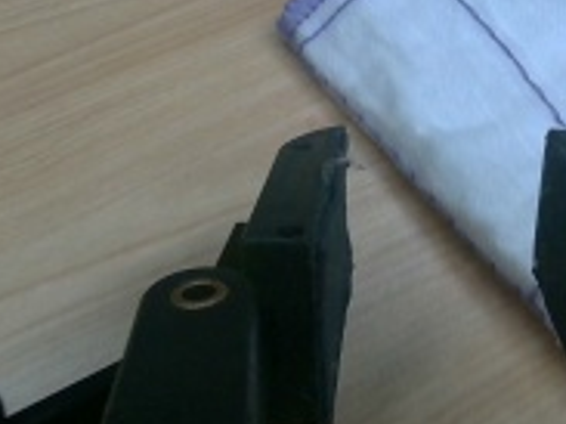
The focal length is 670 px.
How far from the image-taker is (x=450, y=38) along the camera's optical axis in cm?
16.1

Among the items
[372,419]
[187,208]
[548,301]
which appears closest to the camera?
[548,301]

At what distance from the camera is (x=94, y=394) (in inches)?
2.81

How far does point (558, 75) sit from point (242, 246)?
11.8 cm

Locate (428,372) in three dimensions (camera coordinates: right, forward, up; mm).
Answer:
(29, 133, -32)

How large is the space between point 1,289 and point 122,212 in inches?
1.07

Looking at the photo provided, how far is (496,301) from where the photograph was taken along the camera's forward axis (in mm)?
141

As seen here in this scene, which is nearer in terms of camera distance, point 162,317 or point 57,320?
point 162,317

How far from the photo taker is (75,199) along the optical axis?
0.154 m

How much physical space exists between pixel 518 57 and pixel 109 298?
11.0 centimetres

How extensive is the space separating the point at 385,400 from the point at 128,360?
7.7 cm

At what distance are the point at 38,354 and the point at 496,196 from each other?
0.315 ft

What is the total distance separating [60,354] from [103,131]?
0.053 metres

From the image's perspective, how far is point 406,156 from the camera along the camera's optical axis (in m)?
0.150

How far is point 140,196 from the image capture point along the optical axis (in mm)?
154

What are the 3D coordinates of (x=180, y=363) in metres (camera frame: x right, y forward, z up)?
(-0.009, 0.064, -0.014)

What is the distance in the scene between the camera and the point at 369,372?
0.134m

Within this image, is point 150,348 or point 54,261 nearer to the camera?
point 150,348

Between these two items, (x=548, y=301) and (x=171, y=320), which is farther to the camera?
(x=548, y=301)

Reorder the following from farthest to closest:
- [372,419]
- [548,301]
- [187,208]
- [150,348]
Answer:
1. [187,208]
2. [372,419]
3. [548,301]
4. [150,348]

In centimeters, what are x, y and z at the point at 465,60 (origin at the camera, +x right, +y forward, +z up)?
(4.5, 15.9, 3.7)

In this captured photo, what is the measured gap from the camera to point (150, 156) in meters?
0.160

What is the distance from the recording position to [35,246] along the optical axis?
148 millimetres
